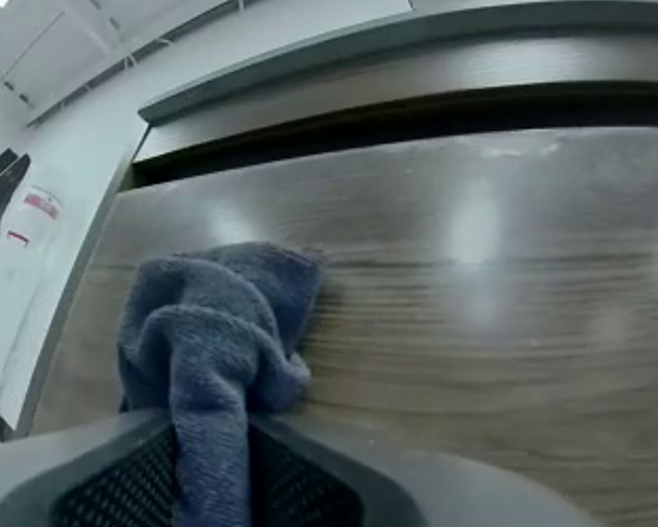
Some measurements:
Answer this for the image: the surface at 1,320 closer to the camera than the bunched cloth at 214,337?
no
What distance separates the surface at 468,32 from the bunched cloth at 214,337? Answer in millimeters. Digits only.
200
depth of the surface at 286,47
Answer in millimeters. Digits only.
183
How far is the surface at 261,432 from me, looking through this camera? Answer in millimeters. Digits only.
88
What distance separates the surface at 144,159 from the camera? Answer in millimeters. Digits only.
198
Verify: the surface at 153,428 has smaller depth from the camera than the surface at 79,47.
yes
Give me the depth of the surface at 468,32. Answer in millimeters. Digits only.
158
